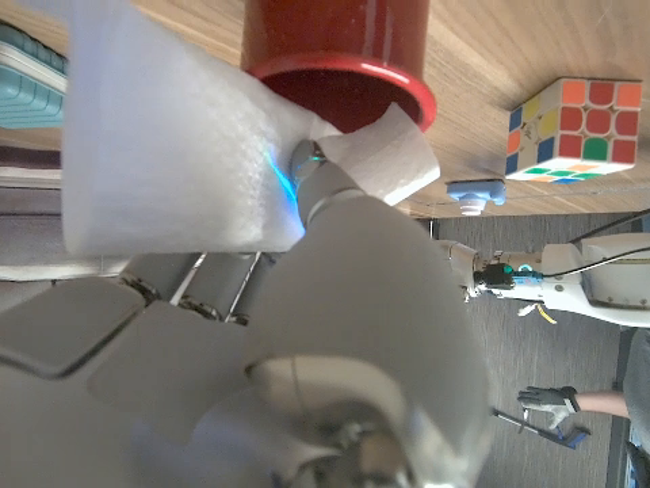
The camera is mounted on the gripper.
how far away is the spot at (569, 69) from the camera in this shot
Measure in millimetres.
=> About 230 millimetres.
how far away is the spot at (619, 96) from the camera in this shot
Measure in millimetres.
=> About 236 millimetres.
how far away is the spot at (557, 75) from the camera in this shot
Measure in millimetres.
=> About 236 millimetres.
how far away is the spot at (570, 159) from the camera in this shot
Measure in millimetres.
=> About 235 millimetres.
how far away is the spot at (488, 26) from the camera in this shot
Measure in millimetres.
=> About 193 millimetres.
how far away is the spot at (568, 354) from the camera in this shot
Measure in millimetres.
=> About 1746 millimetres.
